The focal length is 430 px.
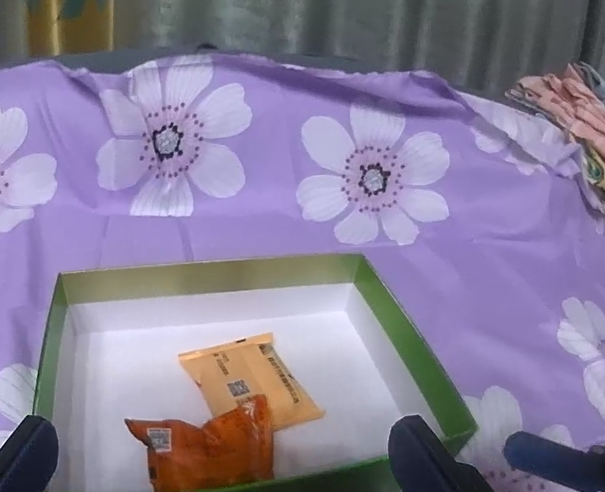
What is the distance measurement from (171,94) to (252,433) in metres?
0.460

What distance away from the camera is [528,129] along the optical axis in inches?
24.90

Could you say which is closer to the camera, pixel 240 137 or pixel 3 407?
pixel 3 407

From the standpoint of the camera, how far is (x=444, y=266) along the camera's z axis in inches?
20.43

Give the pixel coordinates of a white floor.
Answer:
(352, 382)

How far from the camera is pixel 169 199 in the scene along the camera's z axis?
56.6cm

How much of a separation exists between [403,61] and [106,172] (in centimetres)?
84.5

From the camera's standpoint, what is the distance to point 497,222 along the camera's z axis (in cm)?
61.1

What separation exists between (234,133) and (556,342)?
491 millimetres

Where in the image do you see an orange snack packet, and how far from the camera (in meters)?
[206, 452], 0.215 meters

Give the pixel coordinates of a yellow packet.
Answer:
[252, 383]

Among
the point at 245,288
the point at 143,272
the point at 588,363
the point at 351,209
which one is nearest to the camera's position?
the point at 143,272

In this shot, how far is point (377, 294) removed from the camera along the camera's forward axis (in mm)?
365

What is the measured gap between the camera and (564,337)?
443 millimetres

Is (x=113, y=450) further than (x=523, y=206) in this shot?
No

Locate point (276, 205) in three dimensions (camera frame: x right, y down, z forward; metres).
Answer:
(-0.036, -0.056, 0.594)

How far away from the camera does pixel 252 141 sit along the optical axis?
0.575 m

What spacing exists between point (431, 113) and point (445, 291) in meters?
0.295

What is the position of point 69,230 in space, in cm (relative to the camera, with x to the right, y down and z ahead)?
(-28.4, -2.5, 46.6)

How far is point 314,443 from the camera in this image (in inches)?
11.42
